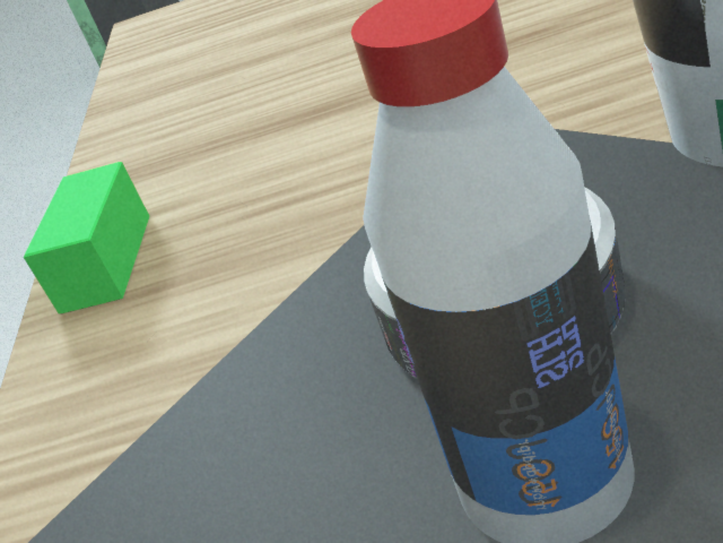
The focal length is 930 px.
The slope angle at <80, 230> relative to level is 0°.
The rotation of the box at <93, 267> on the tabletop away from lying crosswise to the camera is 90°.
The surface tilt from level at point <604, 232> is 44°.
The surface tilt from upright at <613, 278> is 0°.
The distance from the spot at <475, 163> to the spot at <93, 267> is 25.6 cm.
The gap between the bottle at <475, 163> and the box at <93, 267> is 19.3 cm.
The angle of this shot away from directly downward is 55°.
